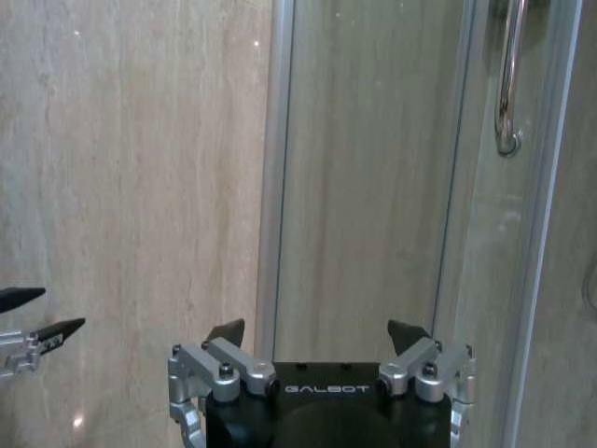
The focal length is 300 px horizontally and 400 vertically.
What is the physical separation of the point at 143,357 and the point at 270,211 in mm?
315

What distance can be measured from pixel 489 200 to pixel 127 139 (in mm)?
520

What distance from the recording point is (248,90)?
594 millimetres

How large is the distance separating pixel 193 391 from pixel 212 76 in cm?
50.2

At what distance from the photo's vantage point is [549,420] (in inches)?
35.69

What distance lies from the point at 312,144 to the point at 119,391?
48.5cm

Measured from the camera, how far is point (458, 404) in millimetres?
149

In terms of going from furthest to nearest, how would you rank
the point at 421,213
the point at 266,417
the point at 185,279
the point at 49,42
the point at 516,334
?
the point at 185,279
the point at 49,42
the point at 421,213
the point at 516,334
the point at 266,417

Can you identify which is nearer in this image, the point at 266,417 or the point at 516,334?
the point at 266,417

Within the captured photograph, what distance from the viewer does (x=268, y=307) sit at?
0.660 m

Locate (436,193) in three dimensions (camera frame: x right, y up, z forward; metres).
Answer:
(0.161, 0.031, 0.369)

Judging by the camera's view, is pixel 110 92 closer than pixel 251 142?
Yes

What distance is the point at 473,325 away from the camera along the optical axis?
0.342 metres

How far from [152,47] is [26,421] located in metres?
0.489

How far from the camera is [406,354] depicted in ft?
0.462

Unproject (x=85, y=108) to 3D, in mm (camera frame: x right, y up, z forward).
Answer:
(-328, 135, 461)

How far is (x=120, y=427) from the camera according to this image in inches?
22.09

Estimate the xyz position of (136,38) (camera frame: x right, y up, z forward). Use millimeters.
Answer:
(-263, 224, 484)

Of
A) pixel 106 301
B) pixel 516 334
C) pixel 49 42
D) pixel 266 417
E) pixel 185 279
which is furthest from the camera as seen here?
pixel 185 279

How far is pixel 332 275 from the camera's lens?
1.721 feet

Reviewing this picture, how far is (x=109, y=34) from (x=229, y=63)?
0.188 meters

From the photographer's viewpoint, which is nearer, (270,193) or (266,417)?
(266,417)

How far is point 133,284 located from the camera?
1.748 feet
